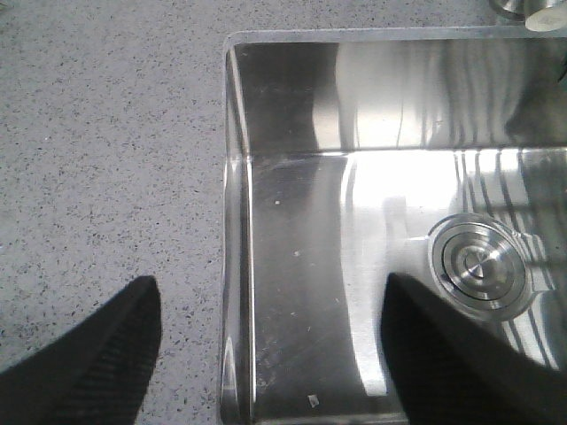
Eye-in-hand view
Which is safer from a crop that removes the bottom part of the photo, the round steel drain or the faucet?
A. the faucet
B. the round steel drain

A.

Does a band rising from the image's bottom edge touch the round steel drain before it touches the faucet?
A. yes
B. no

A.

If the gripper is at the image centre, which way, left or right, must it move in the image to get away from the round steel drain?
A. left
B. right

A.

